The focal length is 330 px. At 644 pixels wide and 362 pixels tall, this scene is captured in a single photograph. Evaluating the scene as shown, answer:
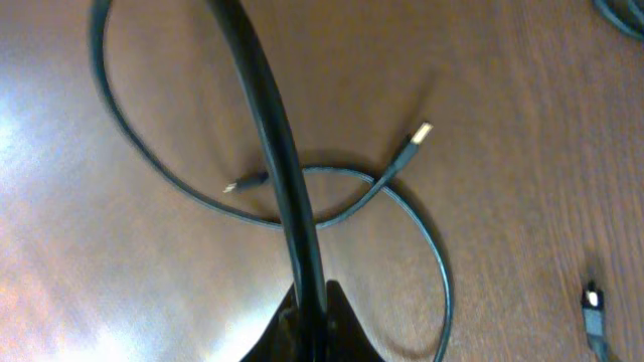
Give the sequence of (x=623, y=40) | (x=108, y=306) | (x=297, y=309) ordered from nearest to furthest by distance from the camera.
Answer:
1. (x=297, y=309)
2. (x=623, y=40)
3. (x=108, y=306)

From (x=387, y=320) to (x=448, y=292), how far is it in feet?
0.16

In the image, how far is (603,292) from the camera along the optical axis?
0.711 feet

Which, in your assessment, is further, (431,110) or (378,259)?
(378,259)

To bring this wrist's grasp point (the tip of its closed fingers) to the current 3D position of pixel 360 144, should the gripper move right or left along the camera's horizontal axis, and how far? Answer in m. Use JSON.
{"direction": "right", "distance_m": 0.025}

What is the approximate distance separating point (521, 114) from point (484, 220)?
0.231 ft

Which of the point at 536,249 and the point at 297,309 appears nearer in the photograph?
the point at 297,309

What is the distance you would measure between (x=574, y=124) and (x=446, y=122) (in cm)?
7.5

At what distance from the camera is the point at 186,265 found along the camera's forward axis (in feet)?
0.81

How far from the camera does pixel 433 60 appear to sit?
194mm

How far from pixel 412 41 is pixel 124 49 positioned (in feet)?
0.60

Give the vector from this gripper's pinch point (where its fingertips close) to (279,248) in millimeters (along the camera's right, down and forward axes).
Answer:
(-30, 14, 139)

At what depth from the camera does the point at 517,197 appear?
20.8cm

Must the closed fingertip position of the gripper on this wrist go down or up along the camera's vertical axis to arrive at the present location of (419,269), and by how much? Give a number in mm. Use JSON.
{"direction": "down", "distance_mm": 28}

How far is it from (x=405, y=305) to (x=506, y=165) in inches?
4.65

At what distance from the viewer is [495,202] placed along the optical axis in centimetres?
21.0

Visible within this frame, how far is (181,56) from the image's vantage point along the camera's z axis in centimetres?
20.9

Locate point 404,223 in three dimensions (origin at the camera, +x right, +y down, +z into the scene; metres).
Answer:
(0.054, 0.028, 0.220)

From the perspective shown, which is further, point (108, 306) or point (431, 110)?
point (108, 306)

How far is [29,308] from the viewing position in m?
0.27

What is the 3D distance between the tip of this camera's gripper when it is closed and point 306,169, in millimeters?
129

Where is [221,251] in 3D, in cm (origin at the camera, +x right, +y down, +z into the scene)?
(-7.4, 5.2, 24.0)

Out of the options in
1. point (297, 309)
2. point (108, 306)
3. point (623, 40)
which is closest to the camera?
point (297, 309)

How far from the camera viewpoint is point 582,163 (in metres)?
0.20

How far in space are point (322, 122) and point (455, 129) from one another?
83mm

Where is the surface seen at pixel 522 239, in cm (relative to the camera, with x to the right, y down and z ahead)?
(13.2, 3.8, 21.4)

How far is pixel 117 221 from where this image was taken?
9.56 inches
